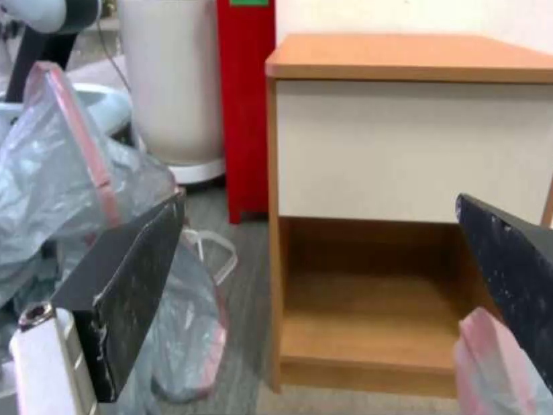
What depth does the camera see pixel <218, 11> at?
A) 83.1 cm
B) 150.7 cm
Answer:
A
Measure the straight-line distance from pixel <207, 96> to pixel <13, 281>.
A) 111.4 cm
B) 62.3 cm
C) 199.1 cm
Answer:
B
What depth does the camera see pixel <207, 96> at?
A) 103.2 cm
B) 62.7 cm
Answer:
A
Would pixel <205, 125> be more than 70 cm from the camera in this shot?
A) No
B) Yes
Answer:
B
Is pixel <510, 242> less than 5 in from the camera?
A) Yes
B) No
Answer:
A
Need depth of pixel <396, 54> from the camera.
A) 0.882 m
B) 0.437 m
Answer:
B
